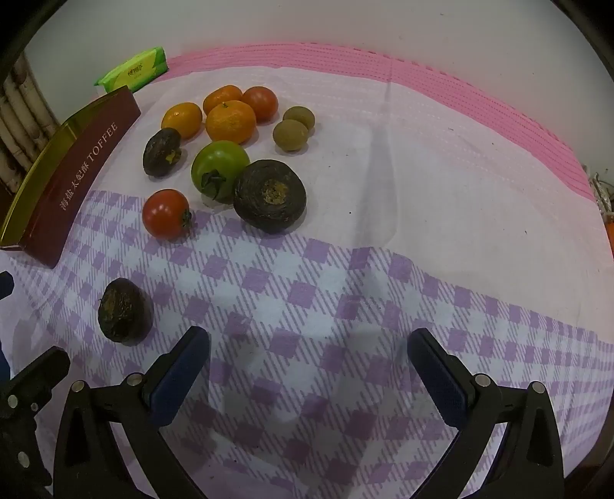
[request] The surface at (x=219, y=266) to the surface at (x=491, y=342), how far in m? A rough figure will do. Just the number.
[reply] 0.17
[request] In this picture, how far from the camera is the surface at (x=491, y=342) in m? A rough figure will do. Just the number.
[reply] 0.11
[request] The surface at (x=161, y=311) vs the surface at (x=501, y=223), which is nearer the lens?
[reply] surface at (x=161, y=311)
[request] need distance the surface at (x=242, y=166) to the surface at (x=501, y=223)
Answer in m. A rough figure will do. Just the number.
[reply] 0.20
[request] please estimate depth for the surface at (x=410, y=305)
Answer in m. A rough figure will do. Just the number.
[reply] 0.12
[request] distance from camera to the surface at (x=219, y=266) in m? A rough figure will do. Just the number.
[reply] 0.13
[request] i need the depth for the surface at (x=263, y=355)
Answer in m. A rough figure will do. Just the number.
[reply] 0.11
